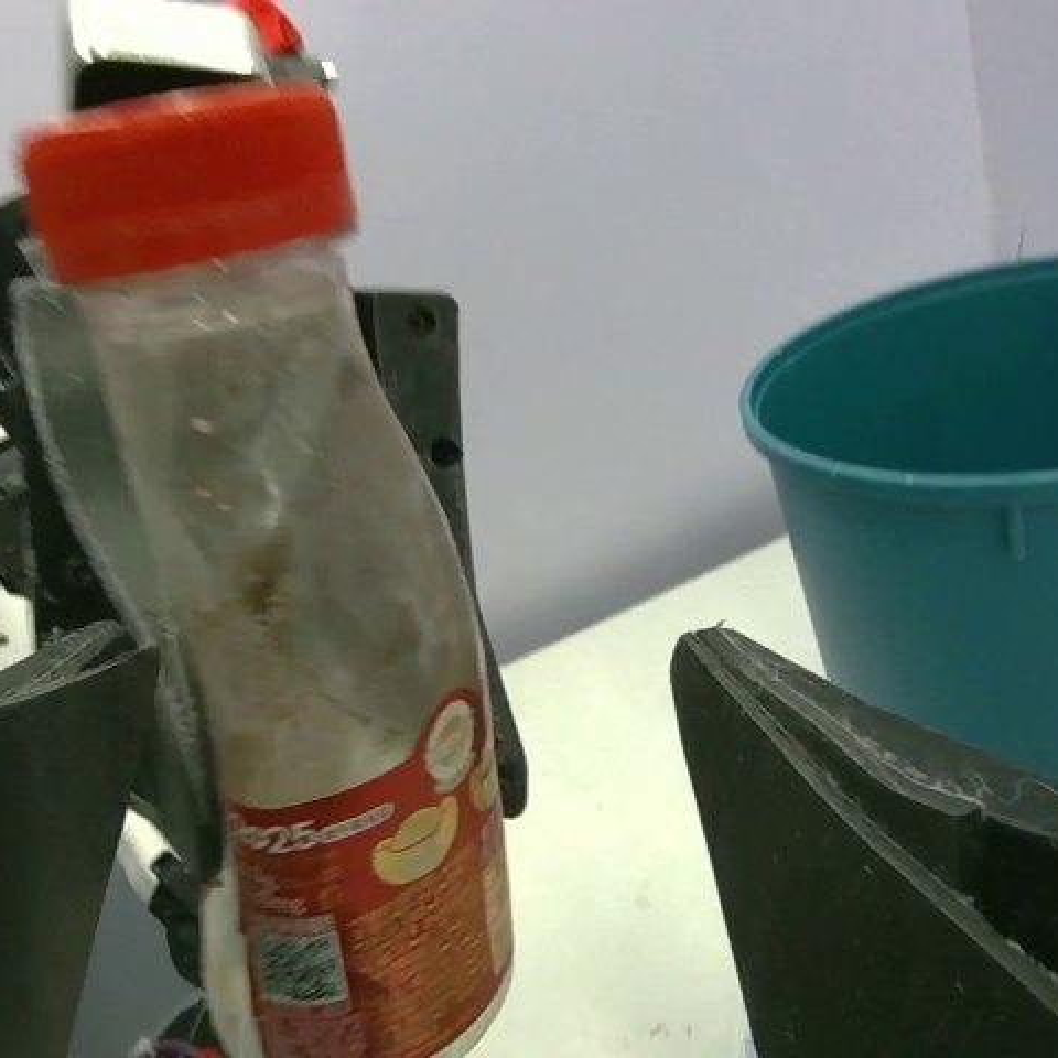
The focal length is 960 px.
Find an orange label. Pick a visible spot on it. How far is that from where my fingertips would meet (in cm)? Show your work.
Where the fingertips would meet: pixel (410, 645), depth ≈ 14.9 cm
Orange label: pixel (369, 865), depth ≈ 13.7 cm
Ahead = object depth − fingertip depth = 13.7 − 14.9 = -1.2 cm
Right of the fingertips ≈ -0.6 cm
Down from the fingertips ≈ 3.0 cm
Distance = √(ahead² + right² + down²) = √((-1.2)² + (-0.6)² + 3.0²) = 3.3 cm
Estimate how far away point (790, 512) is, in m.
0.447
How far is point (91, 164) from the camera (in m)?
0.114
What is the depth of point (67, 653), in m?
0.125
